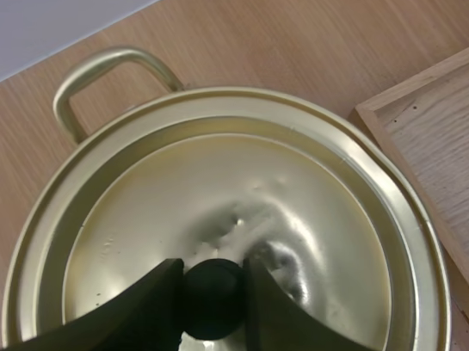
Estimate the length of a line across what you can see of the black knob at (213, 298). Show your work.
True size: about 2.7 cm
Edge pixels: (213, 259), (213, 340)
Size in the image = 340 - 259 = 81 px
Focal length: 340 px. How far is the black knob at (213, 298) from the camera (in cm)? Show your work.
Distance from the camera = focal length * true size / size in the image = 340 * 2.7 / 81 = 11.3 cm
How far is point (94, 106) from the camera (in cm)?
23.1
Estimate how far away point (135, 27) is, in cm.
24.0
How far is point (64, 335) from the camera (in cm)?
6.8
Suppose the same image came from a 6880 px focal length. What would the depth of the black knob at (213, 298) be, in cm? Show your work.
Distance from the camera = focal length * true size / size in the image = 6880 * 2.7 / 81 = 229.3 cm
